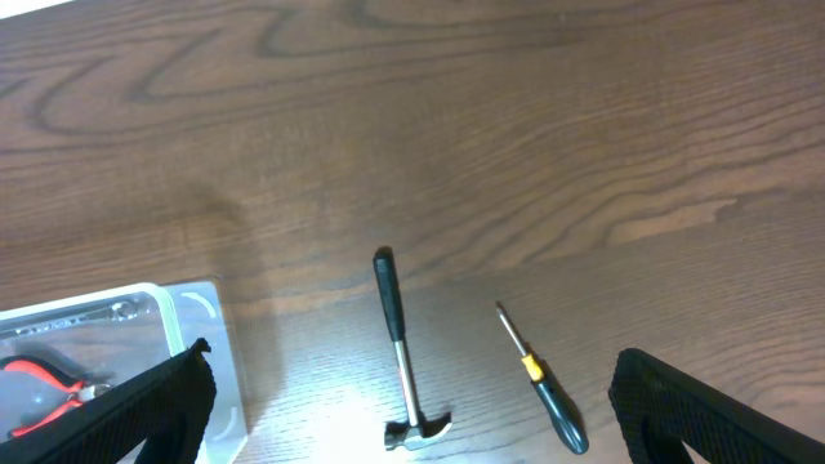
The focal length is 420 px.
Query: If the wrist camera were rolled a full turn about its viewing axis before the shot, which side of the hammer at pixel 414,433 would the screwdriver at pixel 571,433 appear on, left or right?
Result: Right.
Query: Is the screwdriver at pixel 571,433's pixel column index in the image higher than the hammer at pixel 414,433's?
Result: Yes.
